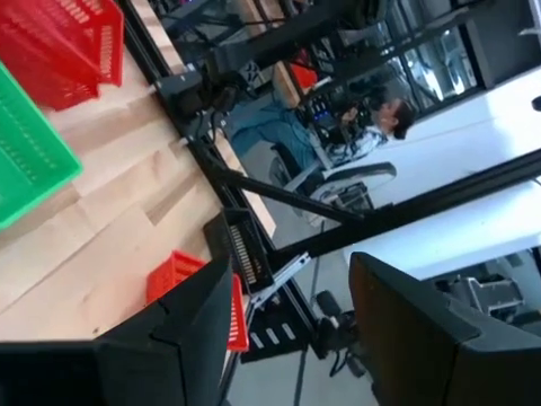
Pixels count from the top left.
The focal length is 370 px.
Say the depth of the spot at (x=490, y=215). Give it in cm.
412.9
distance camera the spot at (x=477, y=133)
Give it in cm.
437.4
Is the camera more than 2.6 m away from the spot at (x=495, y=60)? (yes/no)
Yes
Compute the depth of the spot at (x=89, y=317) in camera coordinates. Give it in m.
0.376
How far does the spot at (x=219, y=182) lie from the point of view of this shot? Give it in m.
0.733
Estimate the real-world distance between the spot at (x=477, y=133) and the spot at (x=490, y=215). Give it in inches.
39.1
